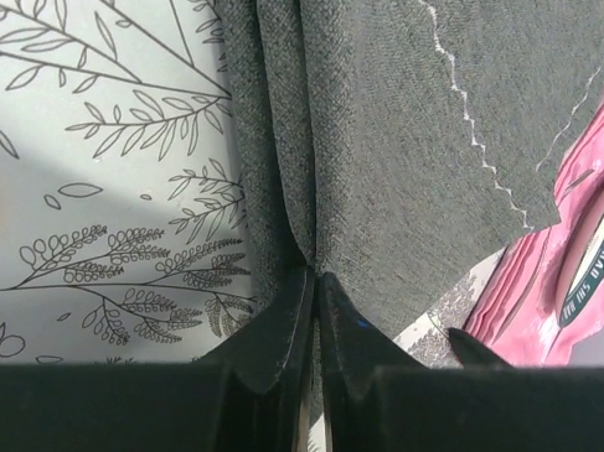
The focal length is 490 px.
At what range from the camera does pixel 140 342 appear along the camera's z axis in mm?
140

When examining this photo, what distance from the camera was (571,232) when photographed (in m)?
0.439

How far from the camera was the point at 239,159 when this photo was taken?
0.135m

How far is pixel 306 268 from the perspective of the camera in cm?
14.4

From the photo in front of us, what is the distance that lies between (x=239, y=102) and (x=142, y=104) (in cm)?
2.5

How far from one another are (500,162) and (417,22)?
0.395 feet

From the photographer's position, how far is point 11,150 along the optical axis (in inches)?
3.79

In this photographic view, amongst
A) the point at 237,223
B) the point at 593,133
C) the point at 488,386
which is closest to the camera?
the point at 488,386

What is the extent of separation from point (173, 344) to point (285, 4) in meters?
0.101

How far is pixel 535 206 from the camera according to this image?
0.284 metres

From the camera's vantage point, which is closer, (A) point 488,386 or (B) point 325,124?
(A) point 488,386

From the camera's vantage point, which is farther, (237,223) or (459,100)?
(459,100)

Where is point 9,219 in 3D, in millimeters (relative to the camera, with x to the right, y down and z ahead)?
(-60, -1, 102)

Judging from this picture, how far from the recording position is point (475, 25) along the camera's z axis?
17.9 centimetres

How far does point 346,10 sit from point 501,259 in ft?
0.891

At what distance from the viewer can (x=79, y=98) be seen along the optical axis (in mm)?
101

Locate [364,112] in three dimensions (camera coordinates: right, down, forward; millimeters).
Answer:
(19, -35, 150)
